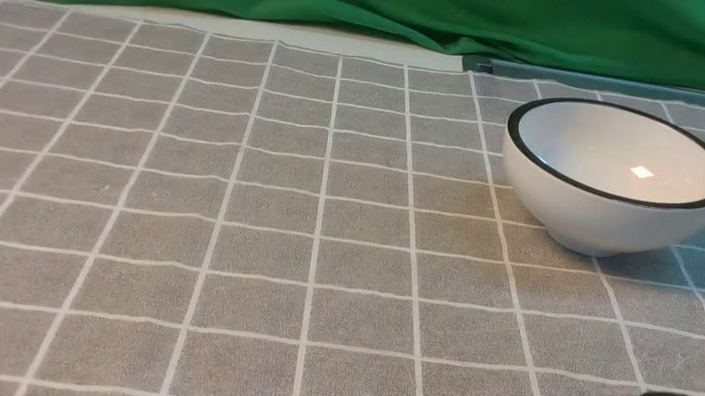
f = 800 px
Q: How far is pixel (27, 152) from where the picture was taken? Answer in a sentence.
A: The depth at pixel (27, 152) is 42 centimetres.
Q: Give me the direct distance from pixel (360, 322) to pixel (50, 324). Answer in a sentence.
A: The actual distance between pixel (360, 322) and pixel (50, 324) is close to 12 centimetres.
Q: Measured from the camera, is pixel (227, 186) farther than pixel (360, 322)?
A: Yes.
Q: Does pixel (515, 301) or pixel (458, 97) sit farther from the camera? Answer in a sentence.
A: Of the two, pixel (515, 301) and pixel (458, 97), the farther is pixel (458, 97).
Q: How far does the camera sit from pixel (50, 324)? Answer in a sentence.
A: Along the camera's viewing axis, pixel (50, 324) is 32 centimetres out.
